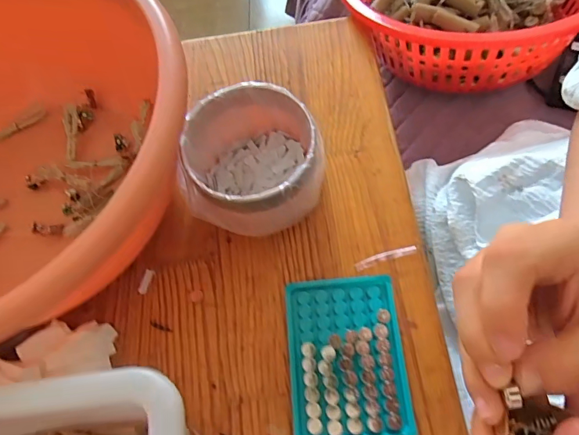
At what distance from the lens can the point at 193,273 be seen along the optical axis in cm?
39.5

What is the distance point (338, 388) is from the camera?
33.6cm

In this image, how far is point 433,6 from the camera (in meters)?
0.478

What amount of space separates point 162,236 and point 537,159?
14.01 inches

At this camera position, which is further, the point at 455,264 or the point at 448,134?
the point at 448,134

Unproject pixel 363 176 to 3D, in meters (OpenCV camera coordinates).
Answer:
(0.076, -0.042, 0.420)

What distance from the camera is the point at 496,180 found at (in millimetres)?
372

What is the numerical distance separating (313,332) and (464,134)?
33.6 centimetres

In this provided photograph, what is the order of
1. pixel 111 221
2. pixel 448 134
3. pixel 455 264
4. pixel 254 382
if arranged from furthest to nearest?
1. pixel 448 134
2. pixel 455 264
3. pixel 254 382
4. pixel 111 221

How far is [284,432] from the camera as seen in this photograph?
0.334 metres

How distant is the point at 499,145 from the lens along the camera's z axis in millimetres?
437

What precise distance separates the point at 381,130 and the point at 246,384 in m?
0.287

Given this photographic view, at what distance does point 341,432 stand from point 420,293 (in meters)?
0.135

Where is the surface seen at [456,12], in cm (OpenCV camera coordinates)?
(19.7, -24.1, 48.2)

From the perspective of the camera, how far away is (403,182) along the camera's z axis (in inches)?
16.68

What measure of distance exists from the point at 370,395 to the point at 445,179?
231mm

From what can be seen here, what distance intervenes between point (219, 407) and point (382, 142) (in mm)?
299

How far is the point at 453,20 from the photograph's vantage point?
0.476 m

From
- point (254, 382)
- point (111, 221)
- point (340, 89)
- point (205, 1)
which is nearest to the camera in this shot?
point (111, 221)

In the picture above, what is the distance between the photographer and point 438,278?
1.343ft

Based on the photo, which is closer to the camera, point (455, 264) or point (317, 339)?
point (317, 339)

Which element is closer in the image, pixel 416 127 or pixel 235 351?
pixel 235 351

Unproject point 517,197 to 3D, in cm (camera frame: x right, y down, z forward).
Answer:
(20.4, -1.8, 36.6)
